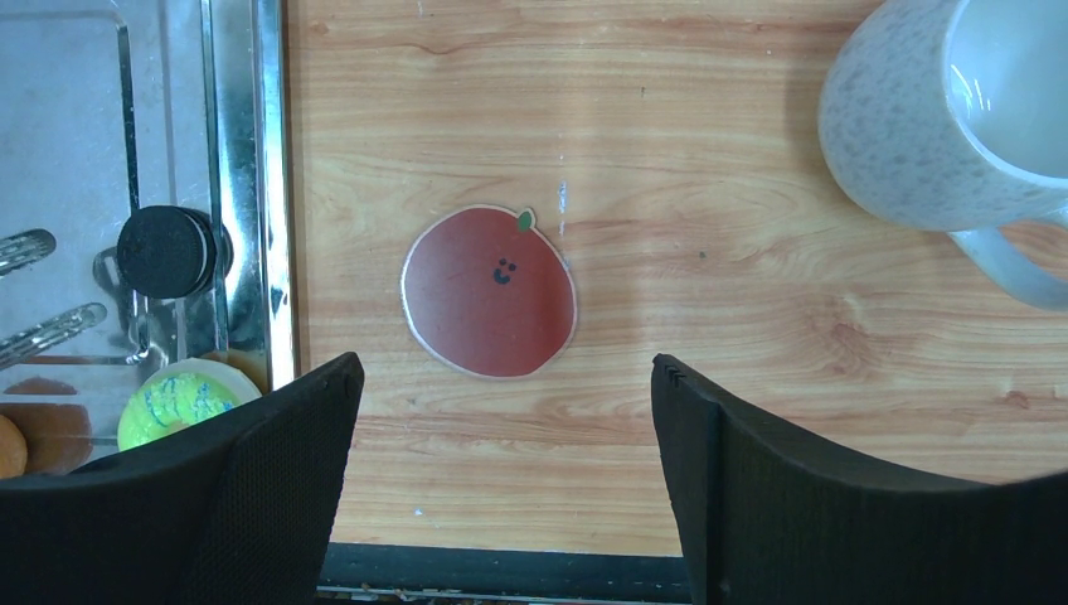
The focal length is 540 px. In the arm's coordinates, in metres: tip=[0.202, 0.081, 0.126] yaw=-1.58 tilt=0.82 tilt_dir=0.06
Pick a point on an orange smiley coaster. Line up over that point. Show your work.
Orange smiley coaster: pixel (488, 286)
Spot straight below the gripper: (535, 326)
Error right in the image ≈ -0.023 m
Error up in the image ≈ 0.020 m
Image right, in the arm's axes = (cos(yaw), sin(yaw)) = (cos(-1.58), sin(-1.58)) = (-0.009, -1.000)
Image up, in the arm's axes = (-sin(yaw), cos(yaw)) = (1.000, -0.009)
Move = error right × image right + error up × image up = -0.023 × (-0.009, -1.000) + 0.020 × (1.000, -0.009) = (0.020, 0.023) m
New position = tip + move = (0.202, 0.081) + (0.020, 0.023) = (0.222, 0.104) m
Distance to move = √(0.020² + 0.023²) = 0.030 m
Lined up already (within 0.02 m)? 0.030 ≥ 0.02, so no
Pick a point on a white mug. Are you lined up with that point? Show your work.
White mug: pixel (943, 103)
Spot straight below the gripper: (535, 326)
Error right in the image ≈ 0.131 m
Error up in the image ≈ 0.079 m
Image right, in the arm's axes = (cos(yaw), sin(yaw)) = (cos(-1.58), sin(-1.58)) = (-0.009, -1.000)
Image up, in the arm's axes = (-sin(yaw), cos(yaw)) = (1.000, -0.009)
Move = error right × image right + error up × image up = 0.131 × (-0.009, -1.000) + 0.079 × (1.000, -0.009) = (0.078, -0.132) m
New position = tip + move = (0.202, 0.081) + (0.078, -0.132) = (0.280, -0.051) m
Distance to move = √(0.078² + (-0.132)²) = 0.153 m
Lined up (within 0.02 m)? 0.153 ≥ 0.02, so no
